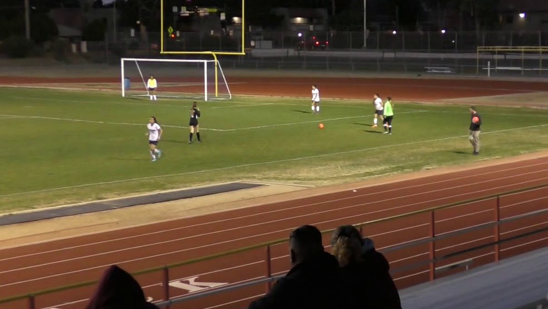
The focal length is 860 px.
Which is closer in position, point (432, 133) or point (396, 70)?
point (432, 133)

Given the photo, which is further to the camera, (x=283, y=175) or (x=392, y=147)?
(x=392, y=147)

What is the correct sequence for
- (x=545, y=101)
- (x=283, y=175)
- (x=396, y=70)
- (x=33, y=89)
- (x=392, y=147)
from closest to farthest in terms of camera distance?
(x=283, y=175), (x=392, y=147), (x=545, y=101), (x=33, y=89), (x=396, y=70)

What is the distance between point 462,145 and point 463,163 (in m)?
4.42

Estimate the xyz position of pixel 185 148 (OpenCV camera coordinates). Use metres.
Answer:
(-2.98, -0.19, 29.13)

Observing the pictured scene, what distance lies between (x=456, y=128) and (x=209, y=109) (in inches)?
540

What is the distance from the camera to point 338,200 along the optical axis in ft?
64.4

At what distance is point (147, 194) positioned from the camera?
20789mm

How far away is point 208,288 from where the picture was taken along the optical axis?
1247cm

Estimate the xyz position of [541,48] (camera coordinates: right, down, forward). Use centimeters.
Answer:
(1974, -779, 6350)

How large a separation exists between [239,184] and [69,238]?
21.9ft

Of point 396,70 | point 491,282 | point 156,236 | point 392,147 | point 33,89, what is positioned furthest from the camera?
point 396,70

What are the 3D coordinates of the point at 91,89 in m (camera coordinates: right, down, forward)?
(-12.44, -4.45, 58.75)

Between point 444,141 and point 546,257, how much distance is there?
19.4 m

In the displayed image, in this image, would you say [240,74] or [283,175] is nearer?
[283,175]

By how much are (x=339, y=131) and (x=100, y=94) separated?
24.7m

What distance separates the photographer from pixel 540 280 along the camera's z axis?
943cm

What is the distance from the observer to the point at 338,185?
21.8 metres

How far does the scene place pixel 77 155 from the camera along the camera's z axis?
27.6 metres

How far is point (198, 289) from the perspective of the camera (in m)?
12.4

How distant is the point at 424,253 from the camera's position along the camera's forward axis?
14458mm

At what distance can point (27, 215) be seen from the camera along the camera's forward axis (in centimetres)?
1839

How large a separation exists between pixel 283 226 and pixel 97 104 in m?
32.1
